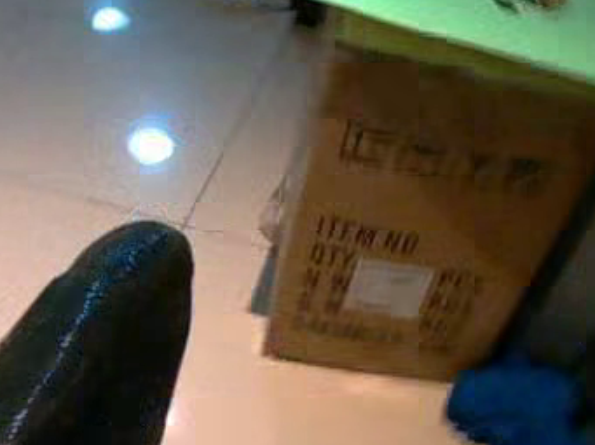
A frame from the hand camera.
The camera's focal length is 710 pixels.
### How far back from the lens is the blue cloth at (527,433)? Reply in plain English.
918 mm, roughly.

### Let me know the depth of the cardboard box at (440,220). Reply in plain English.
Approximately 810 mm.

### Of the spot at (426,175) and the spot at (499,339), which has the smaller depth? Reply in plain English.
That's the spot at (426,175).

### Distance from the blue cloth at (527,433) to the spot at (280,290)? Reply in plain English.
382 mm or so.

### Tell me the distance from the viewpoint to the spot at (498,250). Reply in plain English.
833 mm or so.

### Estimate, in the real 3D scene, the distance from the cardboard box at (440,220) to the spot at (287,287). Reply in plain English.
It's about 220 mm.

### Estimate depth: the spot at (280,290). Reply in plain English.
Around 908 mm.

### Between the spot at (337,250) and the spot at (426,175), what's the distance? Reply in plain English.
Around 153 mm.

